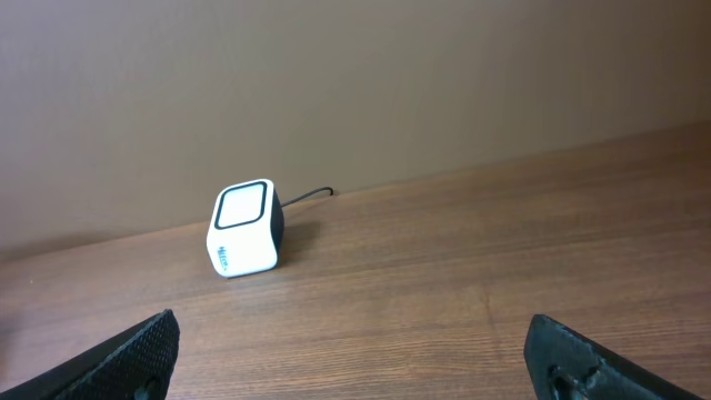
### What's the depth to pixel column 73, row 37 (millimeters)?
I'd estimate 560 millimeters.

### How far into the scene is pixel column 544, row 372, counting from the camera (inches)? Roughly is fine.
I'd say 3 inches.

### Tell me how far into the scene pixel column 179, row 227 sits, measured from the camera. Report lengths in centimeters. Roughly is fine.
Depth: 69 centimeters.

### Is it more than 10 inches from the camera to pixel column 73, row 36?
yes

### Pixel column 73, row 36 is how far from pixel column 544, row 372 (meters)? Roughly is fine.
Roughly 0.74 meters.

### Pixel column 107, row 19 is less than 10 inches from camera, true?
no

